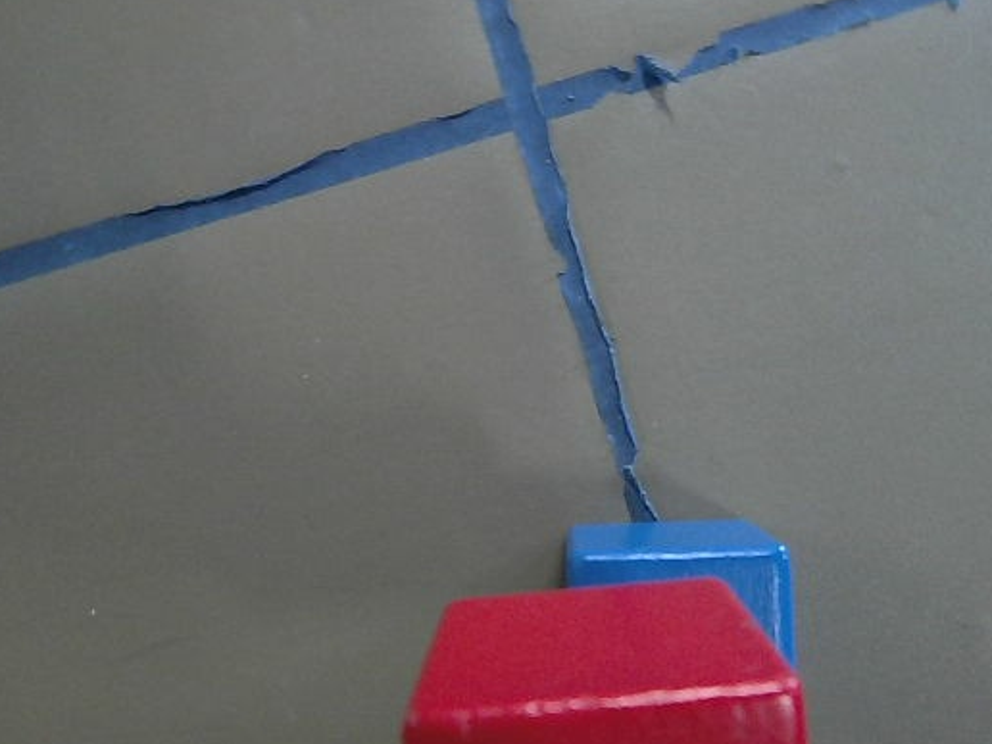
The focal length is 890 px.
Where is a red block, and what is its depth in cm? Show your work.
Pixel: (627, 708)
Edge pixels: (410, 706), (802, 706)
Apparent size = 802 − 410 = 392 px
True size ≈ 5.3 cm
Depth = focal length × true size / apparent size = 890 × 5.3 / 392 = 12.0 cm
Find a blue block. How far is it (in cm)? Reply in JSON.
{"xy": [733, 550], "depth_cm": 20.2}
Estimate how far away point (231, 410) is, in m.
0.253
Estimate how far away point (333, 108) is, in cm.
25.6
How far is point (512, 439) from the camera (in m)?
0.251
